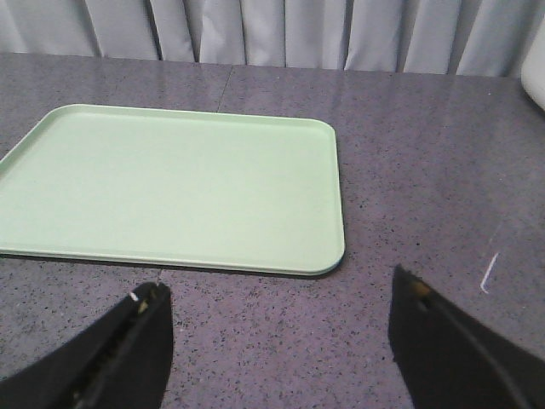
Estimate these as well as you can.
the tray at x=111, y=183 offset from the jaw tips along pointing direction: 33.3 cm.
left/right shift for the tray: 17.8 cm left.
